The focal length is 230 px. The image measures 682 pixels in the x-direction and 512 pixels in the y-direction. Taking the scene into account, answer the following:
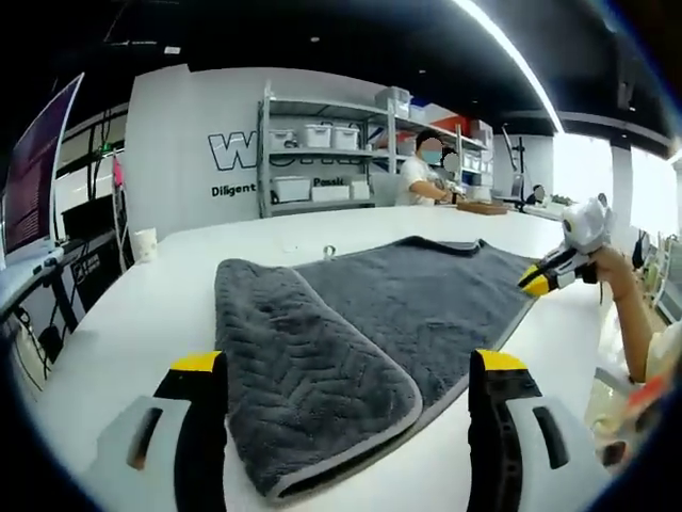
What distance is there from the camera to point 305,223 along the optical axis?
850 mm

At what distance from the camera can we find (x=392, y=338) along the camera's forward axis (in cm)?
21.0

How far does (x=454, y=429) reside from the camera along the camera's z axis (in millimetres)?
109

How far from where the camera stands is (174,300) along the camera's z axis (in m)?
0.280

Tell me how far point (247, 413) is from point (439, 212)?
1.217 metres

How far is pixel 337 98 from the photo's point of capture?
2588mm

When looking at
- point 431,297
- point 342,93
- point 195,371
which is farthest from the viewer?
point 342,93

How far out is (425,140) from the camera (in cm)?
159.0

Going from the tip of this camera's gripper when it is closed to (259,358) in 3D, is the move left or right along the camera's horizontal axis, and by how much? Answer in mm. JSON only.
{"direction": "left", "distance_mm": 72}

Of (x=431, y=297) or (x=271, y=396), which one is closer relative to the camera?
(x=271, y=396)

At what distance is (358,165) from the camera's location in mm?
3046

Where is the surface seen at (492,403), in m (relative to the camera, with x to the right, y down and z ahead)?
(0.059, 0.059, 0.061)

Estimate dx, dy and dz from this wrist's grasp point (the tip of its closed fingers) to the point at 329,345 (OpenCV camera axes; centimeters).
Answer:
(-1.1, 2.8, 6.4)

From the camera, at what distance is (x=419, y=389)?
144 millimetres

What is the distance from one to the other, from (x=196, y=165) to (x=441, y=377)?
9.141 feet

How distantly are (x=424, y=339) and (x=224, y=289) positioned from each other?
247mm

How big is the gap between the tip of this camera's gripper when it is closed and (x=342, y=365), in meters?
0.058

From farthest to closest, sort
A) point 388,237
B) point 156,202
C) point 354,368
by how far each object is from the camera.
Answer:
point 156,202 → point 388,237 → point 354,368

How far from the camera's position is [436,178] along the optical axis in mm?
1667

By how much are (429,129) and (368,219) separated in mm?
2757

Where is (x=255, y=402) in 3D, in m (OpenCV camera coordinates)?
(-0.066, 0.108, 0.131)

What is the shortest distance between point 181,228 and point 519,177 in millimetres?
3654

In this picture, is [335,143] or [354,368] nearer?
[354,368]

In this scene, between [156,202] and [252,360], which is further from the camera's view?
[156,202]

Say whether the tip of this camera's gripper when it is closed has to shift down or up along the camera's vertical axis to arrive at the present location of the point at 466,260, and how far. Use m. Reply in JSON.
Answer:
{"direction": "up", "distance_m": 0.040}

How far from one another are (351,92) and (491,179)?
3499 millimetres

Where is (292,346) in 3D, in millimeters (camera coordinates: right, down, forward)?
(-48, 82, 190)
